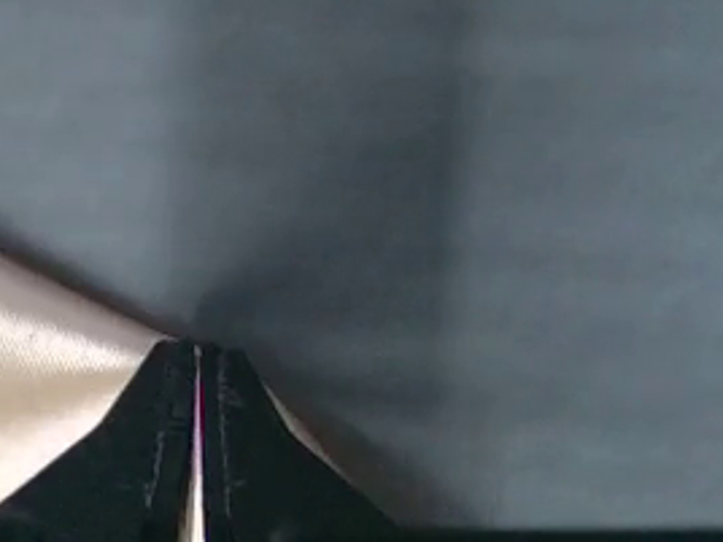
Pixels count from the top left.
(1) How far away does the point at x=605, y=484 sit from the point where this was shot?
Solution: Roughly 15.3 cm.
(2) 8 cm — is the point at x=346, y=351 closer than that to the camera? (yes/no)
Solution: no
(3) Let me know the depth of the point at x=694, y=31.
Solution: The point at x=694, y=31 sits about 12.6 cm away.
(4) how far is it the point at x=276, y=82 to the point at x=346, y=351
Solution: Close to 3.9 cm.
(5) Find the distance between the point at x=694, y=31 and the point at x=284, y=241.
Solution: 5.7 cm or so.
(6) i need the depth for the point at x=152, y=241
Solution: Depth: 14.6 cm.
(7) How far away from the viewer does the point at x=276, y=82 sit?
Solution: 13.5 cm.
